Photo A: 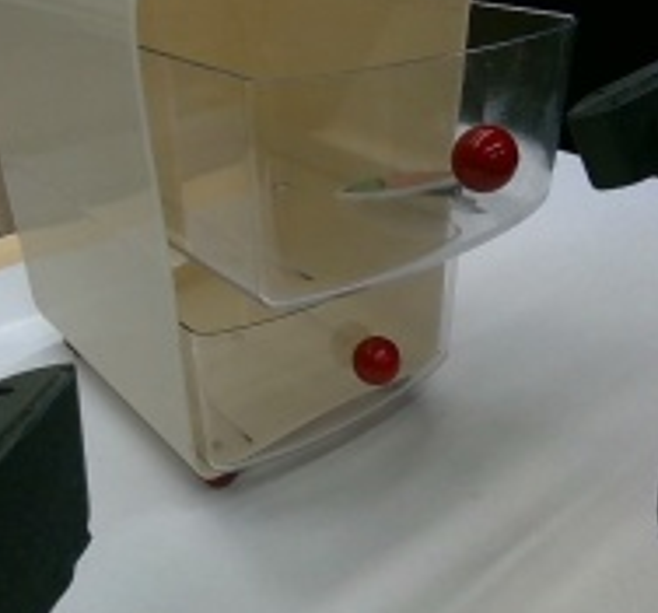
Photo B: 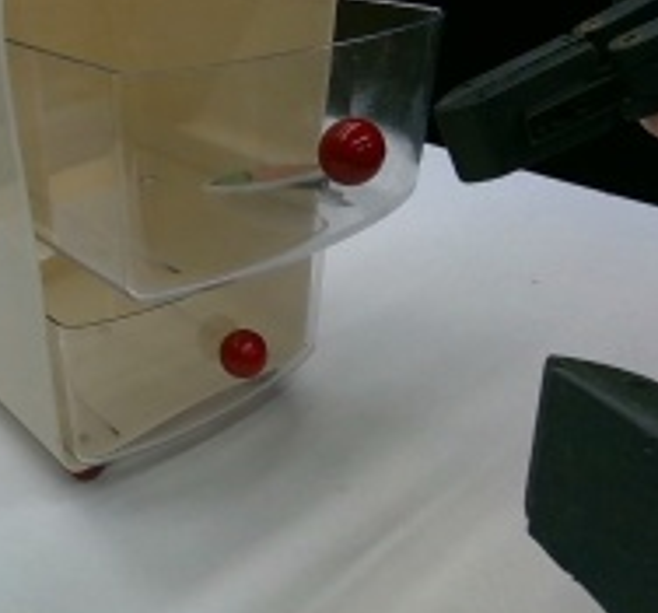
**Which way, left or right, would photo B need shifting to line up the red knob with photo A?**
right

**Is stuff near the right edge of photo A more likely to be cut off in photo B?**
no

